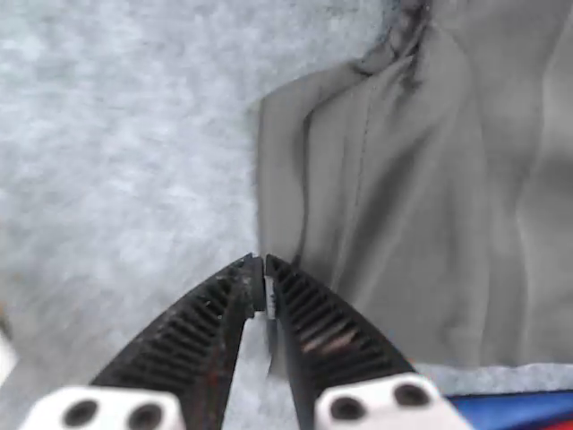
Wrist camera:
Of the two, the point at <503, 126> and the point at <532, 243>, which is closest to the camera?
point at <503, 126>

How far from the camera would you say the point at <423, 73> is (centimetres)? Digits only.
13.0

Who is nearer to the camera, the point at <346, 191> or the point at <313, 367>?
point at <313, 367>

